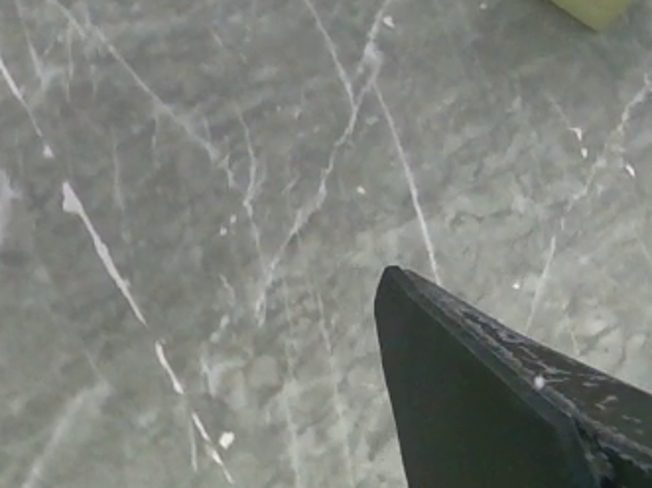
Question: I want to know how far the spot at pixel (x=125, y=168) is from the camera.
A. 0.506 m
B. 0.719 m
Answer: A

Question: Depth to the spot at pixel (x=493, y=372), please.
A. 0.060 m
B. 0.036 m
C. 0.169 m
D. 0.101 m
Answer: D

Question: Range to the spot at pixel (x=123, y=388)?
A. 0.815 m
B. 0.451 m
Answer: B

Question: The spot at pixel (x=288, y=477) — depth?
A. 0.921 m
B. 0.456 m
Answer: B

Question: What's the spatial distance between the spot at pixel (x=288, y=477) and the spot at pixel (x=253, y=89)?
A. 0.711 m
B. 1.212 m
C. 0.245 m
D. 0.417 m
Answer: C

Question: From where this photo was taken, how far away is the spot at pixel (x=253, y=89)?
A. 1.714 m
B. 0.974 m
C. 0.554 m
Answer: C

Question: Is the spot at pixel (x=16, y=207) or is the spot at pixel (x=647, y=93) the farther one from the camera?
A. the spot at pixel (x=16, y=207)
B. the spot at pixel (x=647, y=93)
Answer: B

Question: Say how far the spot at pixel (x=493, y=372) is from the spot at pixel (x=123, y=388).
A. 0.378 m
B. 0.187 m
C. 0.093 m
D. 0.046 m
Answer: A

